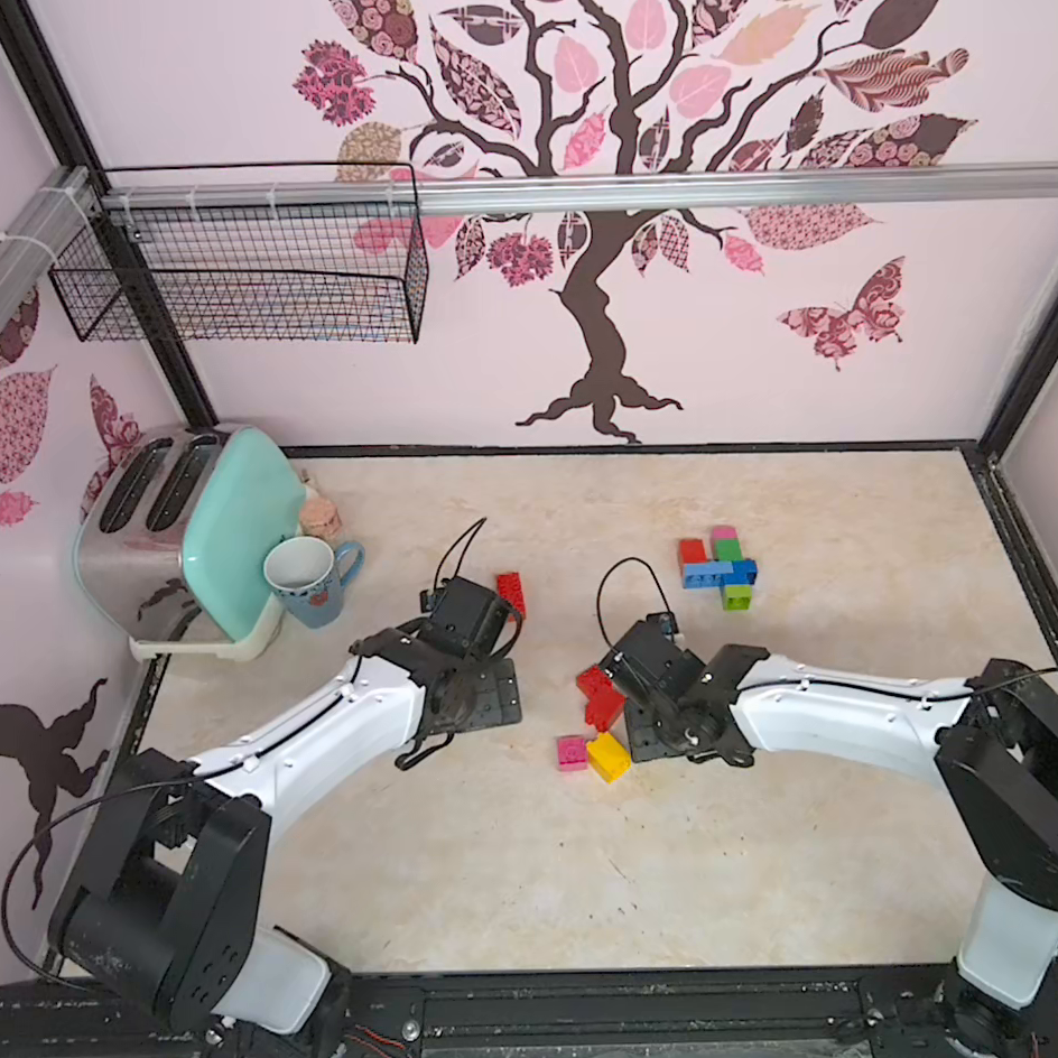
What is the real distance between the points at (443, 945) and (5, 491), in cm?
62.9
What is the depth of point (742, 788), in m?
0.908
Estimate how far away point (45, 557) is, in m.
0.894
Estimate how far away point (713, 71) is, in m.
0.864
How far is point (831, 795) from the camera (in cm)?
89.4
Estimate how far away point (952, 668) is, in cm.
99.6
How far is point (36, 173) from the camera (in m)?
0.864
